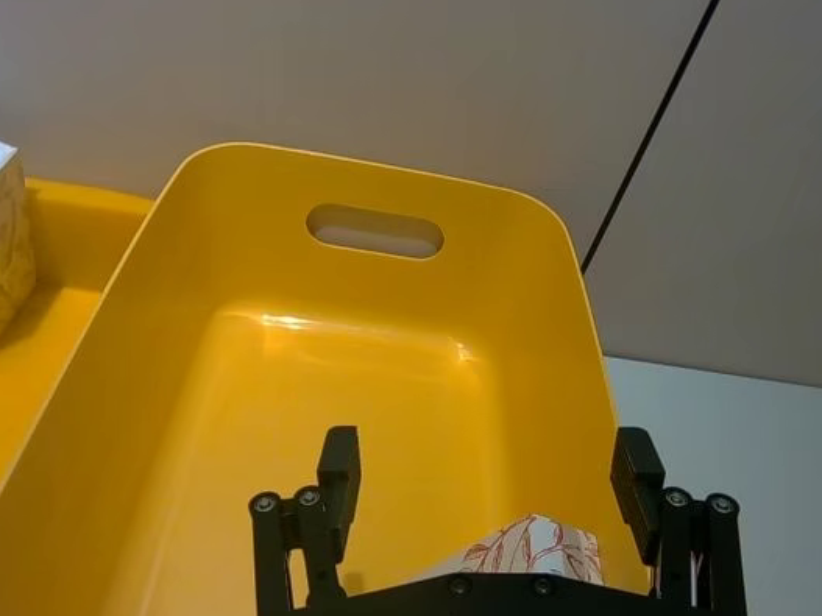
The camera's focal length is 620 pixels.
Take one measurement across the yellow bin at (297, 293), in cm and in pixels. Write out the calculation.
Real span: about 22.1 cm
Edges: (17, 463), (597, 350)
Span in pixels = sqrt((597 - 17)^2 + (463 - 350)^2) = 591 px
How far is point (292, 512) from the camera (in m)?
0.144
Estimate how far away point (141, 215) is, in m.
0.336
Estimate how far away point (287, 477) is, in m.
0.324
